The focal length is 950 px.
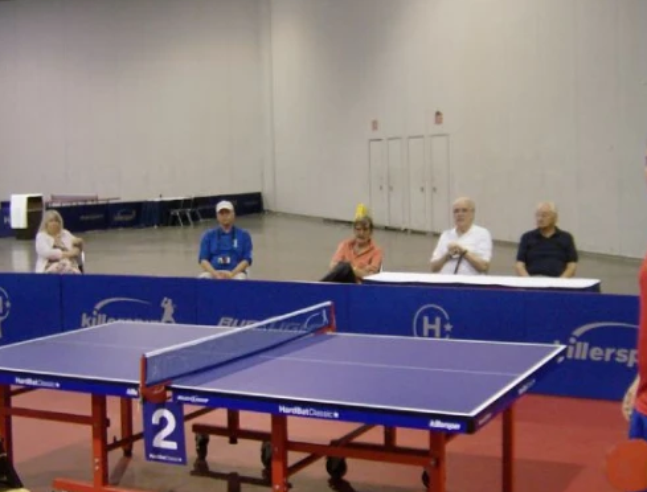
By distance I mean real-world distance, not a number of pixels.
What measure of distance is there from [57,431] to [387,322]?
9.48 ft

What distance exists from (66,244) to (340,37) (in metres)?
13.0

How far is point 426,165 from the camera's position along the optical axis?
19.6 m

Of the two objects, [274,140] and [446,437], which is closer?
[446,437]

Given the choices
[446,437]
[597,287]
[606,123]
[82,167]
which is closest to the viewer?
[446,437]

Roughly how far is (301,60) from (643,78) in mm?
12588

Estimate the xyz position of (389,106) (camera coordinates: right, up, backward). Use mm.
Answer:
(1455, 3066, -20853)

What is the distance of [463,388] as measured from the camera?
4.51m

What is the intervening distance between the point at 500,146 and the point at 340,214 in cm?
724

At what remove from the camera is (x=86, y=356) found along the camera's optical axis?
18.4 feet

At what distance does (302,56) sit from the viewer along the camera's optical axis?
2453 cm

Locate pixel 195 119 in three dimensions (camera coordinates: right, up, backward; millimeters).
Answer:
(-3770, 3716, -28058)

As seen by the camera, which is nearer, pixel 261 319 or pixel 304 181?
pixel 261 319

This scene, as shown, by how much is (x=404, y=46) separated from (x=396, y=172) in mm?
2758

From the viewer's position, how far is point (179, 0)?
27951mm

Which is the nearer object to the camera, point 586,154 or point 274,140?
point 586,154

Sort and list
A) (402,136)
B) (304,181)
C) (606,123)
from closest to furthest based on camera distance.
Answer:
(606,123)
(402,136)
(304,181)

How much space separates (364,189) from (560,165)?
7.54 metres

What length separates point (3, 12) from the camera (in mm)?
30721

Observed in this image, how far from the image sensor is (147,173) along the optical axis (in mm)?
28779

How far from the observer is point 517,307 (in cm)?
785

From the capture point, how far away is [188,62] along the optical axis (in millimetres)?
27847

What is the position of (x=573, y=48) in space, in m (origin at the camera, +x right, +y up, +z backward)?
(3.94, 3.12, -14.89)
